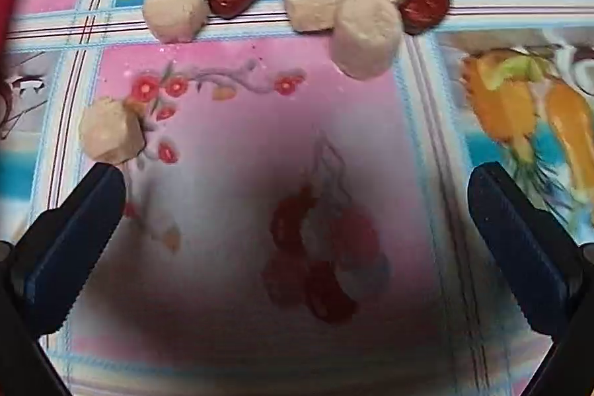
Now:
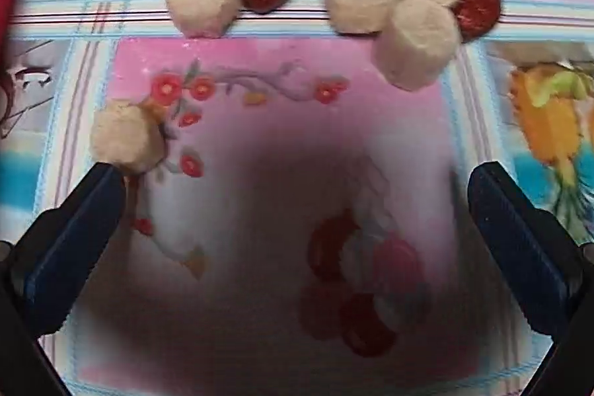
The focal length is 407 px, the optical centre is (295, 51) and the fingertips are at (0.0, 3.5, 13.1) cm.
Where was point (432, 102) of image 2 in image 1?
[385, 88]
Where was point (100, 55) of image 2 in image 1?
[87, 62]
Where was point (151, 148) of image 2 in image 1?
[132, 140]
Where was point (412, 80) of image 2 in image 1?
[362, 70]
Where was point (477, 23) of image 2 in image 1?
[425, 15]
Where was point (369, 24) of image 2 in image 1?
[322, 21]
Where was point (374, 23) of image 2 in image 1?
[326, 20]
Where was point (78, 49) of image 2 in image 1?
[68, 58]
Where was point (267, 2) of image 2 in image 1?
[232, 8]
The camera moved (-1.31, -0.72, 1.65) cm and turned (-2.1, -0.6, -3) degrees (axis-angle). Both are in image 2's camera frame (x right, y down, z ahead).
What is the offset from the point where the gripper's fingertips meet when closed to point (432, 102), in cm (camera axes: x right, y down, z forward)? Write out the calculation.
Same point in image 1: (385, 88)
Lens distortion: too large to triangulate
Depth by eye ≈ 14.0 cm
Right of the camera ≈ 4.9 cm
Down from the camera ≈ 1.8 cm
Offset = (right, down, depth) - fingertips = (4.9, 1.8, 14.0) - (0.0, 3.5, 13.1) = (4.9, -1.7, 0.9) cm
If I closed now, would that point be between the fingertips? maybe
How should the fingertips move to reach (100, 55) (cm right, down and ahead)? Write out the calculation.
Same point in image 1: (87, 62)
Lens distortion: noticeable, but triangulation still works here
Corrected for the turn = (87, 62) rotated by (2.1, 0.6, 3) degrees = (92, 36)
Disparity in y = 36 - 55 = -19 px
Pixels from centre = 36 - 51 = -15 px
Depth = (focal length * move down - pixels from centre * move ahead) / disparity = (407 * (-0.72) - (-15) * 1.65) / (-19) = (-293.04 - (-24.75)) / (-19) = -268.29 / (-19) = 14.1 cm
Right of the camera ≈ -7.3 cm
Down from the camera ≈ 0.1 cm
Offset = (right, down, depth) - fingertips = (-7.3, 0.1, 14.1) - (0.0, 3.5, 13.1) = (-7.3, -3.4, 1.0) cm
If I closed now, would that point be between the fingertips? no
